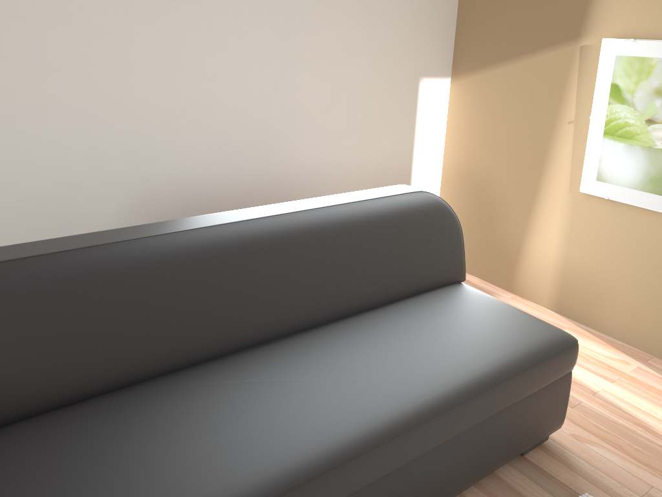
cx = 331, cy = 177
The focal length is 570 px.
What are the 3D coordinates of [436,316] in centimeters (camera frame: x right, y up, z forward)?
(40, -53, 219)

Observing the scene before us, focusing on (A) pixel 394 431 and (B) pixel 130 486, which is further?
(A) pixel 394 431

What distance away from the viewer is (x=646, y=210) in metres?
2.86

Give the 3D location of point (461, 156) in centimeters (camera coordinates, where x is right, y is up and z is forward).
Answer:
(87, 14, 378)

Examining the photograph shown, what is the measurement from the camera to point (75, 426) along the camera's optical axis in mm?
1490

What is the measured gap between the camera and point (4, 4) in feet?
7.17

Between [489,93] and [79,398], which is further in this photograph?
[489,93]

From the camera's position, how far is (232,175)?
2.95 meters

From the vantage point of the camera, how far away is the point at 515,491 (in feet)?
6.49

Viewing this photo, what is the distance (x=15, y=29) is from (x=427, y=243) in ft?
6.14

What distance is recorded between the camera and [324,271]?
2.12 meters

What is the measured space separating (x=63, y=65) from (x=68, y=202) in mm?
592

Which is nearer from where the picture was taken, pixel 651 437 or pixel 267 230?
pixel 267 230

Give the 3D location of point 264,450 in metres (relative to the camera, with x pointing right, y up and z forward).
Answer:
(-0.17, -0.69, 1.44)

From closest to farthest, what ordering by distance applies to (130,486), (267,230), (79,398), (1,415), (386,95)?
(130,486) → (1,415) → (79,398) → (267,230) → (386,95)

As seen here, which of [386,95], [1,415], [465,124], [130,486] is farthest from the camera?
[465,124]

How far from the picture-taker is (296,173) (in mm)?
3191

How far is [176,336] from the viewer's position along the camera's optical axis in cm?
176

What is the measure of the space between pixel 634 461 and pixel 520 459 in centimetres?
44

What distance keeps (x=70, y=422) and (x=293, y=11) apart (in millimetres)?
2147

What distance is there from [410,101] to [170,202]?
64.8 inches

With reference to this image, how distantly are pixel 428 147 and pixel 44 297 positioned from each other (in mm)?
2690

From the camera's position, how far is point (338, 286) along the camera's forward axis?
2.14 m
